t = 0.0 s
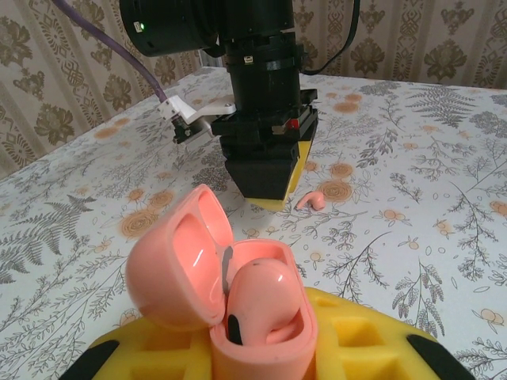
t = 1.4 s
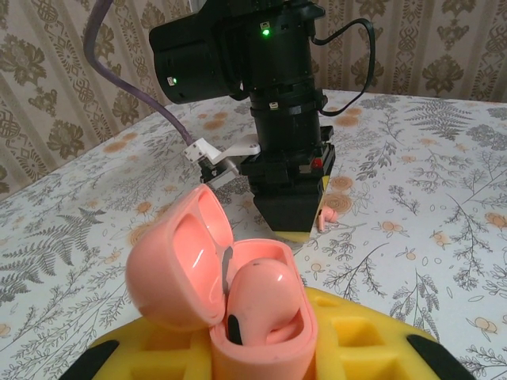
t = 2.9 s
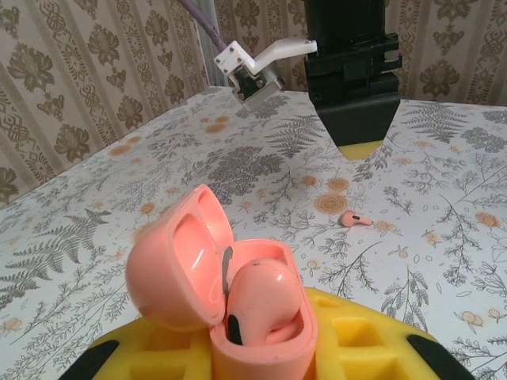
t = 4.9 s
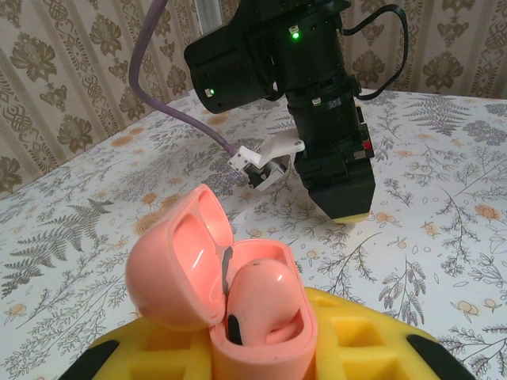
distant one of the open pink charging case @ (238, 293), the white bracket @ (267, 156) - the white bracket
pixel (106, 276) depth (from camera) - 321 mm
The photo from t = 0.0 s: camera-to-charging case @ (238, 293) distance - 61 mm
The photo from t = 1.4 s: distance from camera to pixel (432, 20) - 540 mm
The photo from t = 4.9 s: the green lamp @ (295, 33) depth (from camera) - 235 mm
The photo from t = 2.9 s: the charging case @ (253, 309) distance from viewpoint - 64 mm
